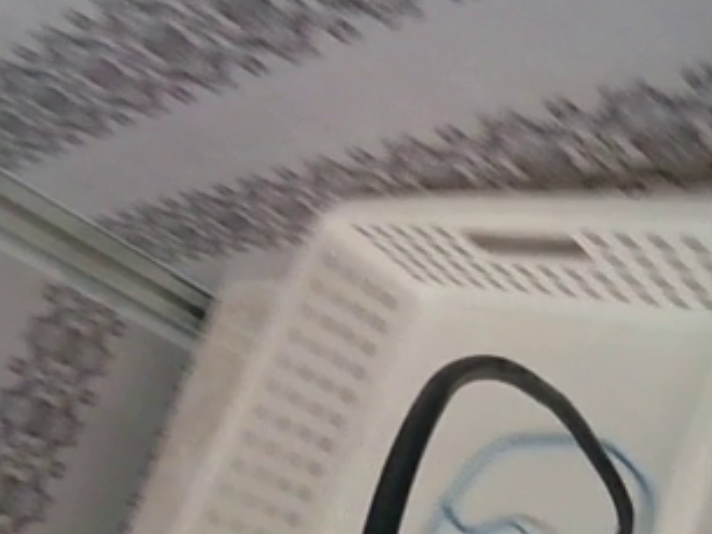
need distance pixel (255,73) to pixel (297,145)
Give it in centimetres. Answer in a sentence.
Taking depth into account, pixel (255,73) and pixel (297,145) are 5.9 centimeters apart.
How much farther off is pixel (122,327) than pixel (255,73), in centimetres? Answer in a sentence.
Pixel (122,327) is farther from the camera than pixel (255,73) by 29.4 centimeters.
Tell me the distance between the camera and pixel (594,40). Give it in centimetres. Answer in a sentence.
The camera depth at pixel (594,40) is 33.6 centimeters.
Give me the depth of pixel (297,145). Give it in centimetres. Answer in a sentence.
Pixel (297,145) is at a depth of 47.6 centimeters.
